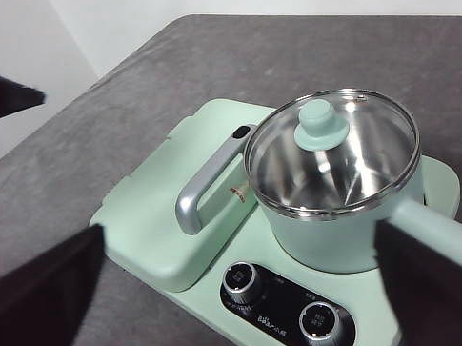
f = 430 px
As viewed from the wrist camera, by how much is the steamer near (346, 243) above or below the gripper's line (cm)?
Answer: Down by 14.3 cm
For alignment with the steamer near (346, 243), what lateral step should the arm take (cm)?
Answer: Right by 8.8 cm
Estimate how much forward motion is left before the fingertips draw level with the steamer near (346, 243). I need it in cm.
Answer: 19.5 cm
I'd like the distance from the camera to the lid near (331, 150). I need it in cm.
Answer: 36.5 cm
